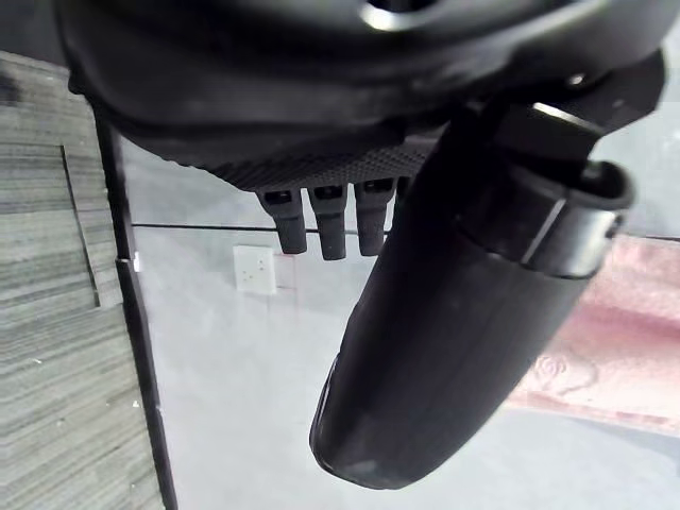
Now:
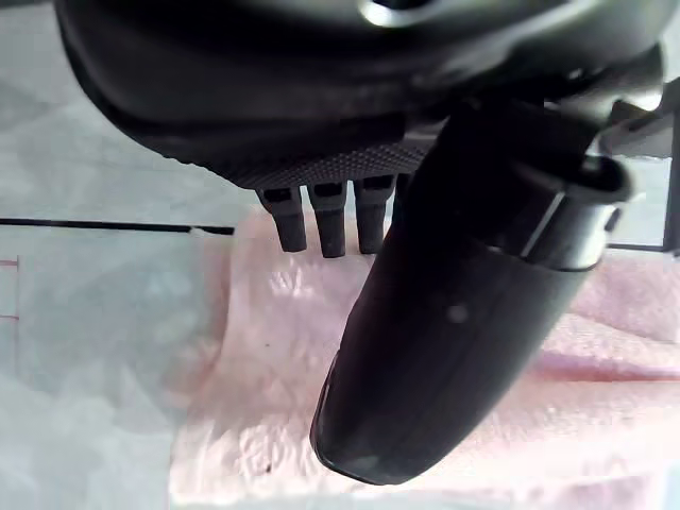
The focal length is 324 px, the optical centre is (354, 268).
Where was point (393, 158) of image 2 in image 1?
on the gripper
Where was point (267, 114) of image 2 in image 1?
on the gripper
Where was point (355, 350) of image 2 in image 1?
on the gripper
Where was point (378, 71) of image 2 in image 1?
on the gripper
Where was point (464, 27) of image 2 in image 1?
on the gripper
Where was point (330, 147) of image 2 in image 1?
on the gripper
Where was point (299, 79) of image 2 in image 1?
on the gripper
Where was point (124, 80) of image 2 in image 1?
on the gripper
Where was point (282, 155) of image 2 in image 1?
on the gripper
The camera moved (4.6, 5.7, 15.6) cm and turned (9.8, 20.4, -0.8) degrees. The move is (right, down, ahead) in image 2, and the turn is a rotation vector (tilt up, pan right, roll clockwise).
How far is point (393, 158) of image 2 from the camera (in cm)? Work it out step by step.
Match in image 1: it moves with the camera, so can't triangulate
Depth ≈ 8.1 cm
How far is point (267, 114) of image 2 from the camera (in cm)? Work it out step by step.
Match in image 1: it moves with the camera, so can't triangulate
Depth ≈ 5.8 cm
